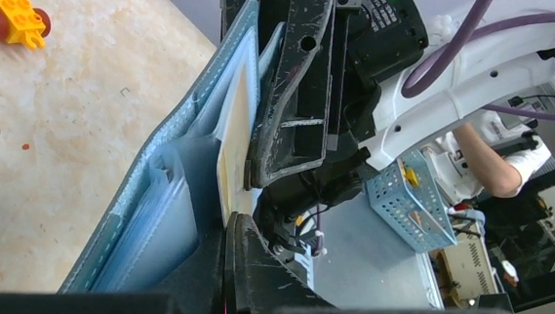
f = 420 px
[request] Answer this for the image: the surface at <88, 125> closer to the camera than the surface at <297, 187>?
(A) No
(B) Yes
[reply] B
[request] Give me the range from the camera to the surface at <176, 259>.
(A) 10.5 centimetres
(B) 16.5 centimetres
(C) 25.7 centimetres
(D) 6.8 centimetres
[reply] A
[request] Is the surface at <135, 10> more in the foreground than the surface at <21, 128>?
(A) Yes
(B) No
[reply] B
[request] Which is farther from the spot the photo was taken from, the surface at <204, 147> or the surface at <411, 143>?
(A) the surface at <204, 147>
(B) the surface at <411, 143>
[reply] B
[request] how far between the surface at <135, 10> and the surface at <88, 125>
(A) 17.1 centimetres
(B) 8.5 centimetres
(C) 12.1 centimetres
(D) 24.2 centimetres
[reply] D
